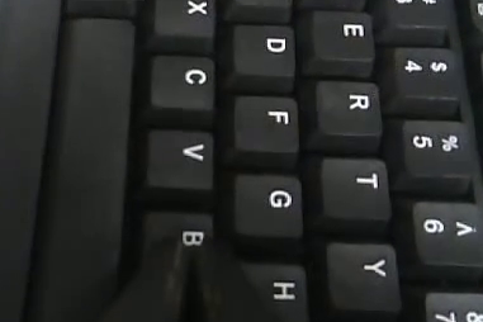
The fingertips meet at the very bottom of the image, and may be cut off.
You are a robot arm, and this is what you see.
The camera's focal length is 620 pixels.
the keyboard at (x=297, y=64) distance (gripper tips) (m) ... 0.07
